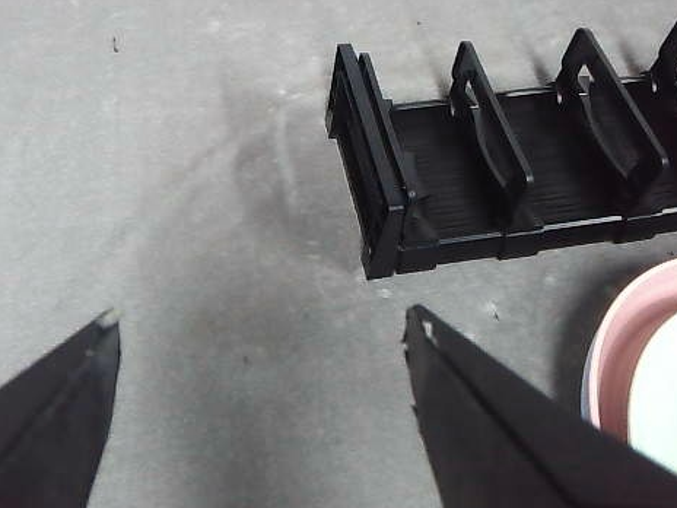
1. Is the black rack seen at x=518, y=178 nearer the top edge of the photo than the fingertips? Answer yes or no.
yes
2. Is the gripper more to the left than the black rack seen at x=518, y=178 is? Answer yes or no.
yes
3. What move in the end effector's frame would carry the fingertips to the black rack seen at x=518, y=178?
right: 0.135 m / down: 0.058 m / forward: 0.228 m
